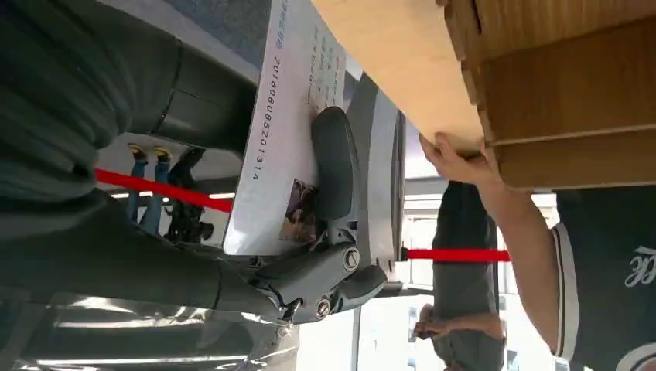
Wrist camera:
the surface at (x=373, y=189) z distance from camera = 4.3ft
the surface at (x=385, y=255) distance from lens = 4.2ft
the surface at (x=573, y=63) depth from viewpoint = 0.6ft
